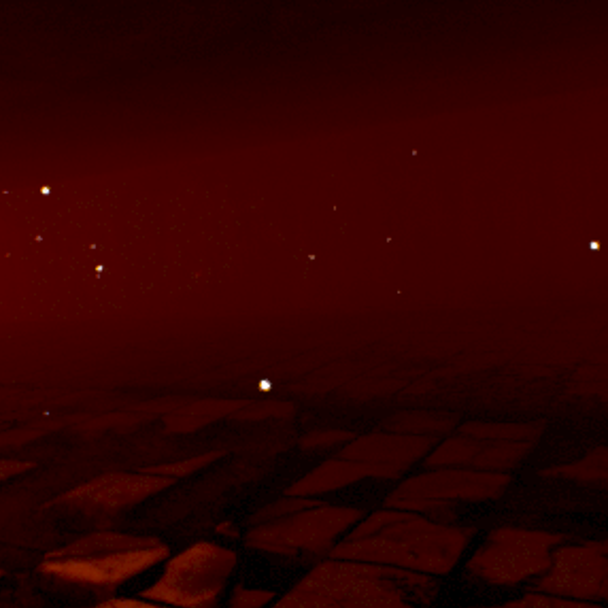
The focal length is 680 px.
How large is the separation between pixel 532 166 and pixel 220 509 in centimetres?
696

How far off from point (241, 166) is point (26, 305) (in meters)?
6.02

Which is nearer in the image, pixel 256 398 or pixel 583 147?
pixel 256 398

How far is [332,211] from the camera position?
407 inches

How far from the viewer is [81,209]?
42.5 ft

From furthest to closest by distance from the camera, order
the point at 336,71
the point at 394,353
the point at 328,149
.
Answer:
the point at 328,149 → the point at 394,353 → the point at 336,71

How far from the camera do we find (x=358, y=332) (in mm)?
8198

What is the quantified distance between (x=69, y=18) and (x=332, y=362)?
361 cm

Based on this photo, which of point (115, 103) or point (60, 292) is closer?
point (115, 103)

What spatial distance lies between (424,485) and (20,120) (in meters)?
5.77

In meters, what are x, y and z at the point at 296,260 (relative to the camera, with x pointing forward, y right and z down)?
(10.78, -0.10, -0.67)

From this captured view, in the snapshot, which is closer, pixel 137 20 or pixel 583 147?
pixel 137 20

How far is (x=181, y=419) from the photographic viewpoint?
16.6 ft

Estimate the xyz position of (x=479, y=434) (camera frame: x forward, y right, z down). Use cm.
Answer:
(417, 109, 82)

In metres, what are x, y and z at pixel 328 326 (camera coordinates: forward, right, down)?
(9.01, 0.34, 0.31)

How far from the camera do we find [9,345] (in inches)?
407

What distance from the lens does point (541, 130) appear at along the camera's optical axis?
8.72m

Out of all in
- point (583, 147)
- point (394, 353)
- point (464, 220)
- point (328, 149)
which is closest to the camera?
point (394, 353)

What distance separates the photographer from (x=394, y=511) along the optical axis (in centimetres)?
315

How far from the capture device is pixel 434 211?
9.55m

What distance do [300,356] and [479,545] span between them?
4259 mm

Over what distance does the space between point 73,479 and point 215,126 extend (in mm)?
5461

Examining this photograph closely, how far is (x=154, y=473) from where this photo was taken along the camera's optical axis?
12.8 ft
